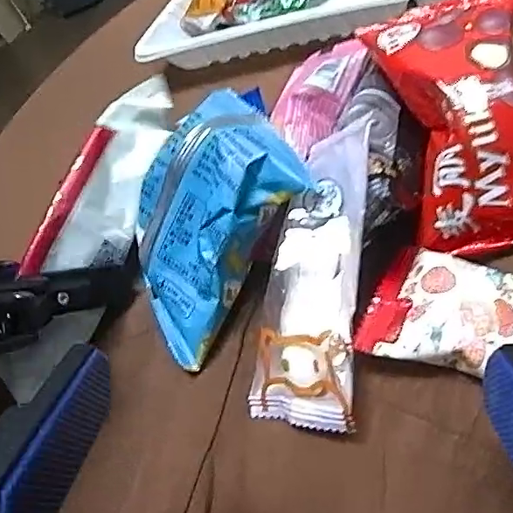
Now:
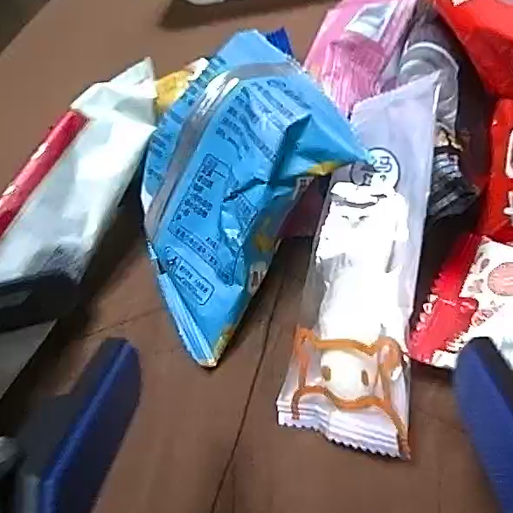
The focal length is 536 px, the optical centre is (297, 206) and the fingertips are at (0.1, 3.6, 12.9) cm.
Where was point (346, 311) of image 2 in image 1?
[300, 313]
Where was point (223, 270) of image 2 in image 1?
[202, 287]
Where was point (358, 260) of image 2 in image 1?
[310, 271]
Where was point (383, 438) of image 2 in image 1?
[333, 416]
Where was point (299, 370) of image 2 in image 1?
[264, 366]
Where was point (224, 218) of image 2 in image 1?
[201, 244]
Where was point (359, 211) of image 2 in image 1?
[311, 231]
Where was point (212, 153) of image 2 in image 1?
[191, 191]
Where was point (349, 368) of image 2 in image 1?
[303, 359]
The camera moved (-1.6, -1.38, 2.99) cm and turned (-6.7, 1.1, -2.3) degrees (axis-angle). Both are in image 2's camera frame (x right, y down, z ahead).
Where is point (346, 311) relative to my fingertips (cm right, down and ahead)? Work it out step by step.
Match in image 1: (300, 313)
Lens distortion: small
Corrected for the turn = (300, 313) rotated by (6.7, -1.1, 2.3) degrees = (287, 249)
Disparity in y = 249 − 311 = -62 px
Pixels from centre = 249 − 206 = 43 px
Depth = (focal length × move down − pixels from centre × move ahead) ÷ disparity = (536 × (-1.38) − 43 × 2.99) ÷ (-62) = (-739.68 − 128.57) ÷ (-62) = -868.25 ÷ (-62) = 14.0 cm
Right of the camera = (x − centre x) × depth ÷ focal length = (346 − 297) × 14.0 ÷ 536 = 1.3 cm
Down from the camera = (y − centre y) × depth ÷ focal length = (311 − 206) × 14.0 ÷ 536 = 2.7 cm
Offset = (right, down, depth) − fingertips = (1.3, 2.7, 14.0) − (0.1, 3.6, 12.9) = (1.2, -0.9, 1.1) cm
Between the fingers? maybe
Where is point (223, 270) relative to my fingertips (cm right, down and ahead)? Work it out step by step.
Match in image 1: (202, 287)
Lens distortion: small
Corrected for the turn = (202, 287) rotated by (6.7, -1.1, 2.3) degrees = (190, 220)
Disparity in y = 220 − 270 = -50 px
Pixels from centre = 220 − 206 = 14 px
Depth = (focal length × move down − pixels from centre × move ahead) ÷ disparity = (536 × (-1.38) − 14 × 2.99) ÷ (-50) = (-739.68 − 41.86) ÷ (-50) = -781.54 ÷ (-50) = 15.6 cm
Right of the camera = (x − centre x) × depth ÷ focal length = (223 − 297) × 15.6 ÷ 536 = -2.2 cm
Down from the camera = (y − centre y) × depth ÷ focal length = (270 − 206) × 15.6 ÷ 536 = 1.9 cm
Offset = (right, down, depth) − fingertips = (-2.2, 1.9, 15.6) − (0.1, 3.6, 12.9) = (-2.3, -1.7, 2.7) cm
Between the fingers? no
